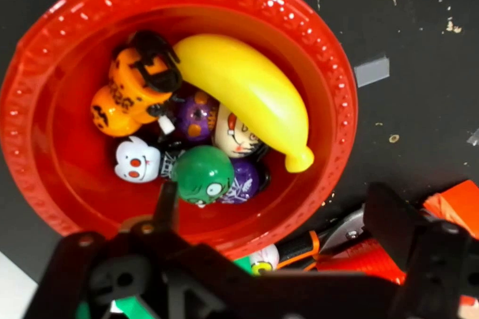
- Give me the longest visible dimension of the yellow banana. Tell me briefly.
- Looks like 76 mm.
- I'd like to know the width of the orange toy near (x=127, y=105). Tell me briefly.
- 29 mm wide.
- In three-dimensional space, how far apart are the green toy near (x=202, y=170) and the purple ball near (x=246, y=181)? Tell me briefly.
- It comes to 35 mm.
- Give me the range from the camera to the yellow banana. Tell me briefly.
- The depth is 154 mm.
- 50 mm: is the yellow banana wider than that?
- No.
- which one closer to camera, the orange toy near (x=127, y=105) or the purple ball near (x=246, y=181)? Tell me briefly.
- Looks like the orange toy.
